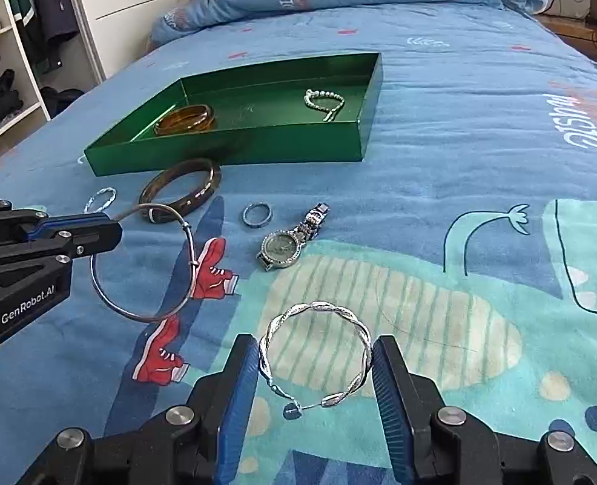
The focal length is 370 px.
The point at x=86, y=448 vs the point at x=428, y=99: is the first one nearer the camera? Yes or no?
Yes
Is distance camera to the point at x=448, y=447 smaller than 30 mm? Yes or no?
No
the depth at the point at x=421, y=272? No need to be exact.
Looks like 194 mm.
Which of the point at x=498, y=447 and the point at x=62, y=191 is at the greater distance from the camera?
The point at x=62, y=191 lies farther out.
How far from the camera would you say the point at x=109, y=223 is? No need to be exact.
Close to 197 mm.
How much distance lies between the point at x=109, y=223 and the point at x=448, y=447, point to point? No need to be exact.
approx 200 mm
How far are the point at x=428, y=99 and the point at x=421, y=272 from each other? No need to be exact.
Looks like 254 mm.
